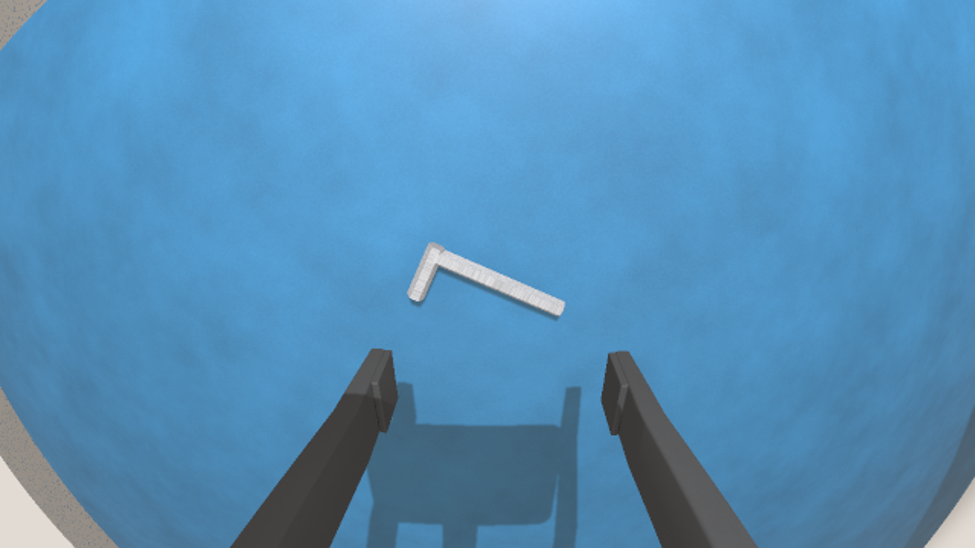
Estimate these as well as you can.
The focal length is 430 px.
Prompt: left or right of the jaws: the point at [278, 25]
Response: Left.

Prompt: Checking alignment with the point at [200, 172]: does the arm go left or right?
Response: Left.

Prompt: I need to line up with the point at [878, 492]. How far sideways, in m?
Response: 0.372 metres to the right.

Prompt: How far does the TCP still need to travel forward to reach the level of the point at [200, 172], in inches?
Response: 1.7 inches.

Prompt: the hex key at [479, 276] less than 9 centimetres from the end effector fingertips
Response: Yep.

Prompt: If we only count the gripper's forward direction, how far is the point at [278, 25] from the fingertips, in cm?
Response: 4.4 centimetres.

